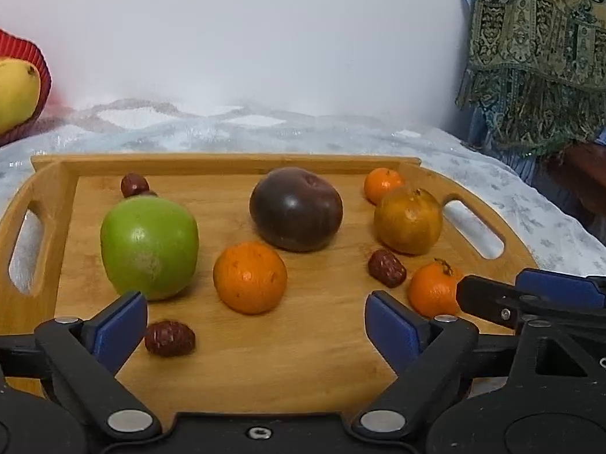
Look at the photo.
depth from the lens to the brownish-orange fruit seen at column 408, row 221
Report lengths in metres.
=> It's about 0.30 metres away.
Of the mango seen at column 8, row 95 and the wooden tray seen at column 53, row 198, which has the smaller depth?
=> Should be the wooden tray.
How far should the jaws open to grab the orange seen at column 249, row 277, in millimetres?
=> 41 millimetres, roughly.
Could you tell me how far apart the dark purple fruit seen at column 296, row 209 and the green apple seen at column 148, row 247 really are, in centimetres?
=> Estimated: 11 centimetres.
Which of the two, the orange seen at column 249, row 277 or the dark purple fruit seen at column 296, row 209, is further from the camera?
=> The dark purple fruit is the farther one.
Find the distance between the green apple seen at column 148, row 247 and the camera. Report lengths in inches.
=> Roughly 9 inches.
